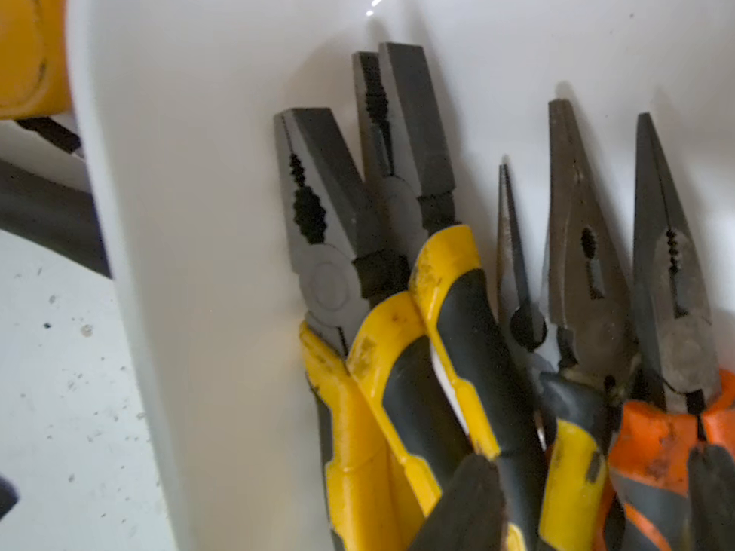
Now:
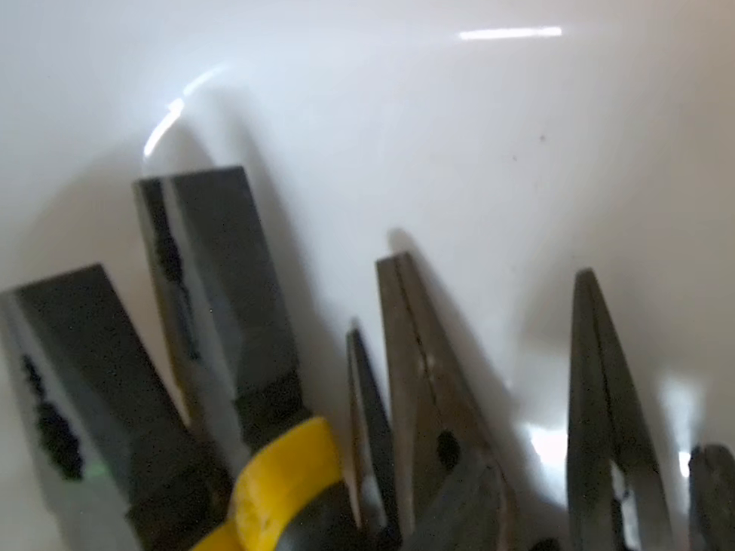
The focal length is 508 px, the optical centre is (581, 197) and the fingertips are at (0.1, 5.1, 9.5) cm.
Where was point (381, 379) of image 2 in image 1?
[523, 197]
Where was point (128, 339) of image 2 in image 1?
[346, 157]
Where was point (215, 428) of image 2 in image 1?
[398, 225]
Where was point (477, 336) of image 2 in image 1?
[605, 162]
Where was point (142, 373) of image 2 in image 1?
[356, 180]
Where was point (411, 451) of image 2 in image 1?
[565, 236]
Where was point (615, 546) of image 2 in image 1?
[673, 306]
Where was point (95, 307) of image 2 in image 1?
[333, 136]
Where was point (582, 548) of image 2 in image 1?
[652, 308]
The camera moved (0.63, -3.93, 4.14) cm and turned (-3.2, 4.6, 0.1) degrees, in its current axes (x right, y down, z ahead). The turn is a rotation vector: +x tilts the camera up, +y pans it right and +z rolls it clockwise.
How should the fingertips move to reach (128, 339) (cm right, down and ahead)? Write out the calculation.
In image 1: (346, 157)
Lens distortion: small
Corrected for the turn = (346, 157) rotated by (3.2, -4.6, -0.1) degrees = (293, 126)
Shift in y = 126 - 339 = -213 px
Pixels from centre = 126 - 197 = -71 px
Depth = (focal length * move down - pixels from centre * move ahead) / shift = (508 * (-3.93) - (-71) * 4.14) / (-213) = (-1996.44 - (-293.94)) / (-213) = -1702.5 / (-213) = 8.0 cm
Right of the camera = (x - centre x) * depth / focal length = (128 - 581) * 8.0 / 508 = -7.1 cm
Down from the camera = (y - centre y) * depth / focal length = (339 - 197) * 8.0 / 508 = 2.2 cm
From the fingertips = (right, down, depth) - fingertips = (-7.1, 2.2, 8.0) - (0.1, 5.1, 9.5) = (-7.2, -2.9, -1.5) cm
Between the fingers? no
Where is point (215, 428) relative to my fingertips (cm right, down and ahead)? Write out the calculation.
In image 1: (398, 225)
Lens distortion: small
Corrected for the turn = (398, 225) rotated by (3.2, -4.6, -0.1) degrees = (351, 197)
Shift in y = 197 - 428 = -231 px
Pixels from centre = 197 - 197 = 0 px
Depth = (focal length * move down - pixels from centre * move ahead) / shift = (508 * (-3.93) - 0 * 4.14) / (-231) = (-1996.44 - 0) / (-231) = -1996.44 / (-231) = 8.6 cm
Right of the camera ≈ -6.3 cm
Down from the camera ≈ 3.7 cm
From the fingertips = (right, down, depth) - fingertips = (-6.3, 3.7, 8.6) - (0.1, 5.1, 9.5) = (-6.4, -1.4, -0.9) cm
Between the fingers? no
